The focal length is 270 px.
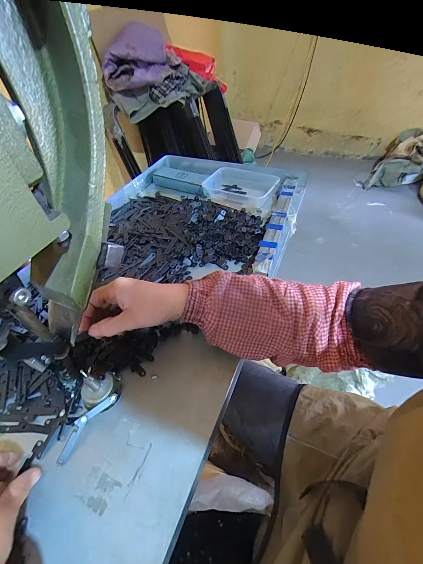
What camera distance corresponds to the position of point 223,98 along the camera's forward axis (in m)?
1.455

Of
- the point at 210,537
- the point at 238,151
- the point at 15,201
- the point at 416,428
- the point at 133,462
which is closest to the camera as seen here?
the point at 15,201

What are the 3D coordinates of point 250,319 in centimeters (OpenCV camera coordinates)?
(4.9, 4.7, 33.5)

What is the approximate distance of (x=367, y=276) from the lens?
1.749 m

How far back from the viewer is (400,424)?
22.6 centimetres

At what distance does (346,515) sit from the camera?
32.1 centimetres

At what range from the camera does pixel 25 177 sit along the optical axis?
6.25 inches

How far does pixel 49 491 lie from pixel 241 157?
1953mm

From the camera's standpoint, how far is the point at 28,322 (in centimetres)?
22.3

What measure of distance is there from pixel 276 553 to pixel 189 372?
31.4 centimetres

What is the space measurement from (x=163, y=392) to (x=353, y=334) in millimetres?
246

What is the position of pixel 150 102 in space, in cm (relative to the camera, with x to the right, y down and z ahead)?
(-28.3, -83.0, 122.4)

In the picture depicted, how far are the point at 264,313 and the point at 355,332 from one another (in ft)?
0.355

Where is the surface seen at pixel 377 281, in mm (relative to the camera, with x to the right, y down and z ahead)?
(1098, -6, 1754)

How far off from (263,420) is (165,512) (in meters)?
0.270

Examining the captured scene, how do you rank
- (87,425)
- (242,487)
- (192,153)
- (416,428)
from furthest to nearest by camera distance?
(192,153) → (242,487) → (87,425) → (416,428)

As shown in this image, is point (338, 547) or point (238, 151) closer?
point (338, 547)

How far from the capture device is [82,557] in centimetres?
24.3

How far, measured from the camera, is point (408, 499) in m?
0.199

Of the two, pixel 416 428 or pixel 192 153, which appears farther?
pixel 192 153

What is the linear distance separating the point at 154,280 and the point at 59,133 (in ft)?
0.908

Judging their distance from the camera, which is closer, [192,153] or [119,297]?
[119,297]

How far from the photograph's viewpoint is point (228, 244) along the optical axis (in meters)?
0.500
